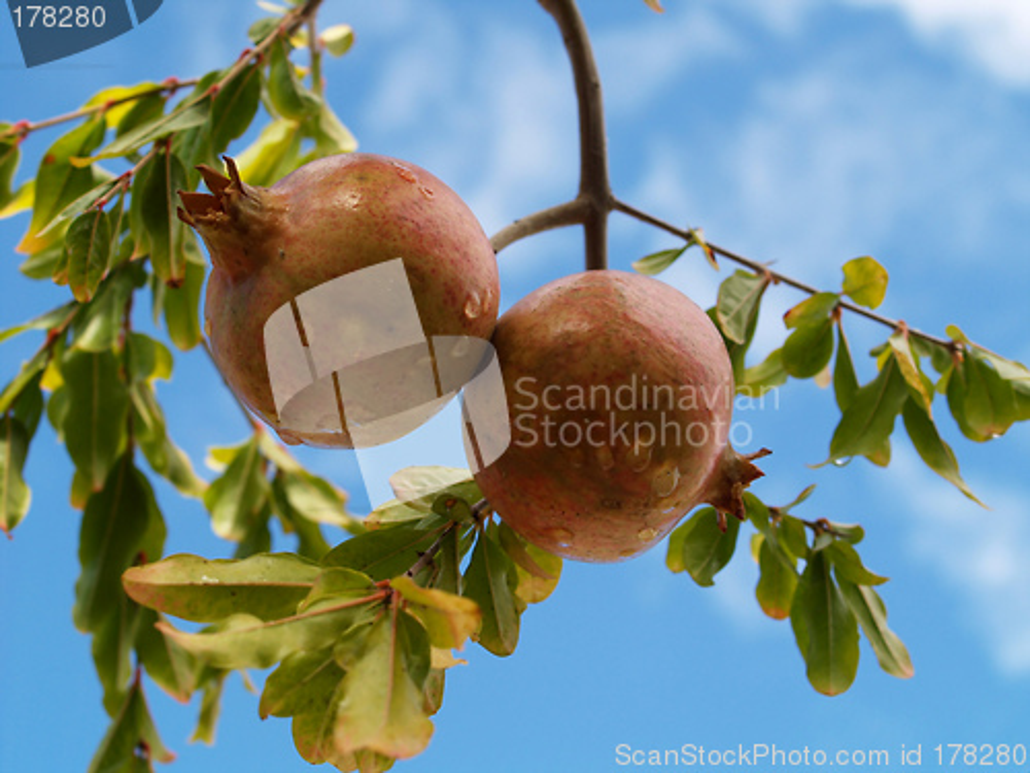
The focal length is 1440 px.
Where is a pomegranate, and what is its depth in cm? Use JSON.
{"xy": [340, 293], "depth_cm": 38.5}
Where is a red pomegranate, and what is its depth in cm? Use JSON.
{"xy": [612, 417], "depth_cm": 39.2}
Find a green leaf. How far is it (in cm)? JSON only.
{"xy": [275, 633], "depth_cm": 35.5}
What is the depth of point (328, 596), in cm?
36.5
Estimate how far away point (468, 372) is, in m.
0.412
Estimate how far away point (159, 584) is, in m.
0.367
